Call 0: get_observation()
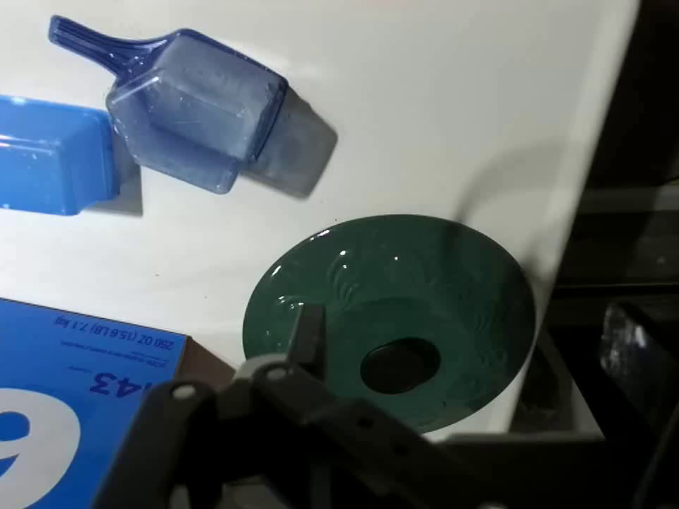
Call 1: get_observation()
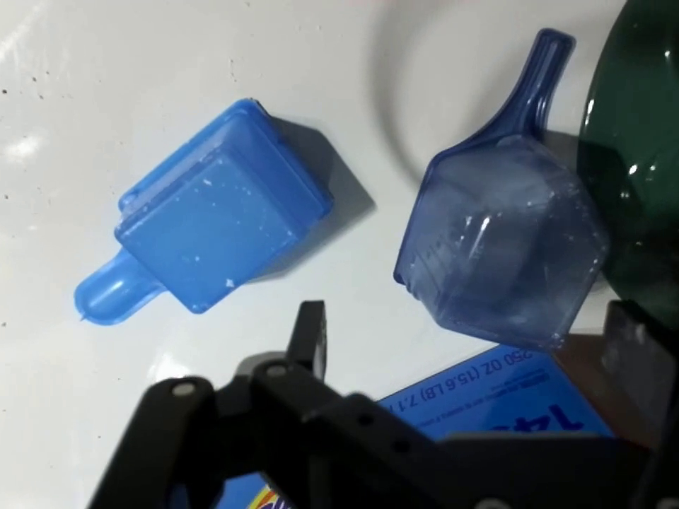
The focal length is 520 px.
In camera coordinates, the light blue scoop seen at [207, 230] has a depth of 19.4 centimetres.
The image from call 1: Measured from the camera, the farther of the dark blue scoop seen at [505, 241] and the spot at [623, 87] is the spot at [623, 87].
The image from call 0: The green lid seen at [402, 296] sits 39.2 centimetres from the camera.
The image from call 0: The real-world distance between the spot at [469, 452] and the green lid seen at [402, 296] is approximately 30.4 centimetres.
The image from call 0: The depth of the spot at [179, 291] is 40.8 centimetres.
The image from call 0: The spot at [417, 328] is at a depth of 40.4 centimetres.
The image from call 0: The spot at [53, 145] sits 29.9 centimetres from the camera.
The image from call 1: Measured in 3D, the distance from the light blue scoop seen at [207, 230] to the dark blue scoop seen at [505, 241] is 10.8 centimetres.
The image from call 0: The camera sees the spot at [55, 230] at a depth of 37.7 centimetres.
